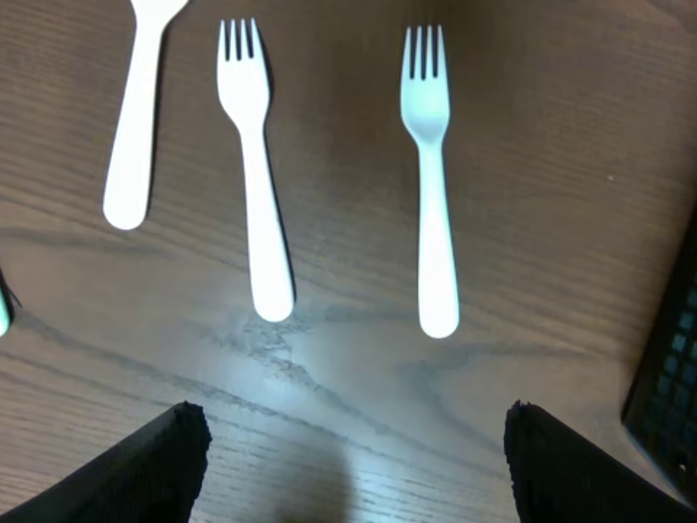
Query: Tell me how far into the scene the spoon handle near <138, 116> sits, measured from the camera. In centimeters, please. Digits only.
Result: 24.6
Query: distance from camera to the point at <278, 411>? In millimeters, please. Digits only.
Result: 273
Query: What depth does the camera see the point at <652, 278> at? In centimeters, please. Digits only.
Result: 26.2
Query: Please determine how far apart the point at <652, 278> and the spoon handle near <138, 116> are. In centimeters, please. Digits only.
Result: 29.4
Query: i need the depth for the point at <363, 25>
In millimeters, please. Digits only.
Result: 244
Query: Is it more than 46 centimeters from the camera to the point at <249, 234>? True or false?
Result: false
